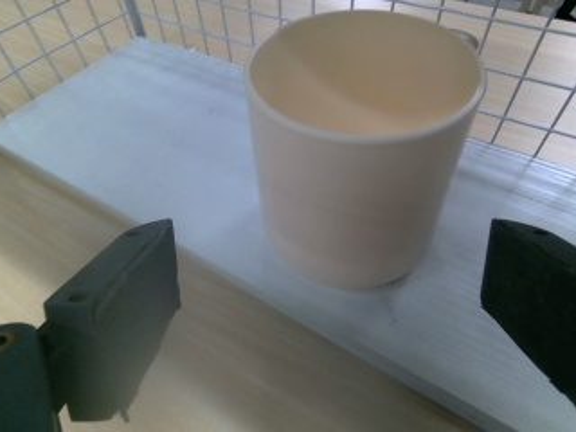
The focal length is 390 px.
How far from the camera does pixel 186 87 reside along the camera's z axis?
0.295m

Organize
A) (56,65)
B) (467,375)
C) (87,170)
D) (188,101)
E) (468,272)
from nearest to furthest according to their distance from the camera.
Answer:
(467,375) < (468,272) < (87,170) < (188,101) < (56,65)

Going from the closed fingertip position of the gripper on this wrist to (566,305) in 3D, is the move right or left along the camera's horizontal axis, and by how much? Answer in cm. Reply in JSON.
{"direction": "right", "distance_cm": 4.2}

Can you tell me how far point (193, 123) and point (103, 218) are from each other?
85 millimetres

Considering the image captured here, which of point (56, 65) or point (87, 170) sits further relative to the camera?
point (56, 65)

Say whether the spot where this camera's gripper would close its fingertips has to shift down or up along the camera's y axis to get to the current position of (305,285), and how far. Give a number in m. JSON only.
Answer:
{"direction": "down", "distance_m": 0.026}

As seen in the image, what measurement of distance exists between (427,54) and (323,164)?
0.236 feet

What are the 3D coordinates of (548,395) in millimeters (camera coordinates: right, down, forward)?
(100, 69, 147)

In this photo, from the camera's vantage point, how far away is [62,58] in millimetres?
361

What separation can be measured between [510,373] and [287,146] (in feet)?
0.413

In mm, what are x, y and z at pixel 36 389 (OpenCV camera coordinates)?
(-33, 23, 51)

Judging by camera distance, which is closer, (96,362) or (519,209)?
(96,362)

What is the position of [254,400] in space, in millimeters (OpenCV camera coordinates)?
(-14, 79, 167)

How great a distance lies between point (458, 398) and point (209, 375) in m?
0.104

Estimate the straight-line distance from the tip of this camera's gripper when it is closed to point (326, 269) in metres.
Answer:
0.060

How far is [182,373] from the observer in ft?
0.579

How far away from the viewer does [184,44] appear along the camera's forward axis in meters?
0.348

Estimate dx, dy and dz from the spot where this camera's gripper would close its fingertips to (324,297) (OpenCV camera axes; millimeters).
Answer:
(6, 31, 66)

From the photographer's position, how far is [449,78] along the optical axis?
14.7 cm

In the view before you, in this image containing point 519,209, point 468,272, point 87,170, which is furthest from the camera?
point 87,170

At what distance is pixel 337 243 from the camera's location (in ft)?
0.497

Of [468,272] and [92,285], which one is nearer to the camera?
[92,285]

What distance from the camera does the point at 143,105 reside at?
0.283 metres

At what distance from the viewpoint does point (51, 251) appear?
0.735 feet

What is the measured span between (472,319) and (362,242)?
0.065 metres

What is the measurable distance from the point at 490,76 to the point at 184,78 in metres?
0.239

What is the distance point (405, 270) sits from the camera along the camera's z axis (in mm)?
178
